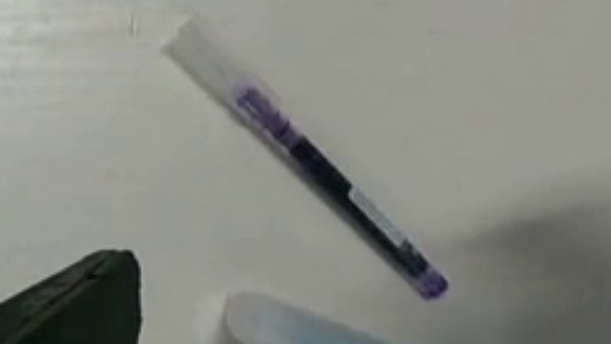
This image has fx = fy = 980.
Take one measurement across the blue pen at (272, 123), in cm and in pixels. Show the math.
True size: about 14.0 cm
Endpoints: (179, 30), (441, 293)
Size in pixels = sqrt((441 - 179)^2 + (293 - 30)^2) = 371 px
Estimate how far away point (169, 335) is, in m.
0.318
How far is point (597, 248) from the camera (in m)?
0.441
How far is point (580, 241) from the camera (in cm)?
43.5
